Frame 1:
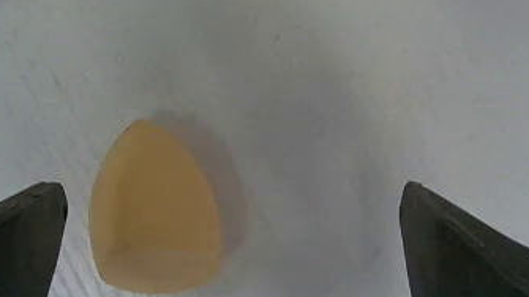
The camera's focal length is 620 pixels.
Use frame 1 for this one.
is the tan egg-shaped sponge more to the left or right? Left
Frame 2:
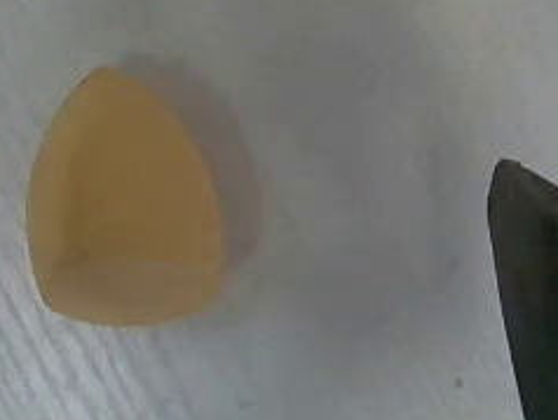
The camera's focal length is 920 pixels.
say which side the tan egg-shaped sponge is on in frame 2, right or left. Left
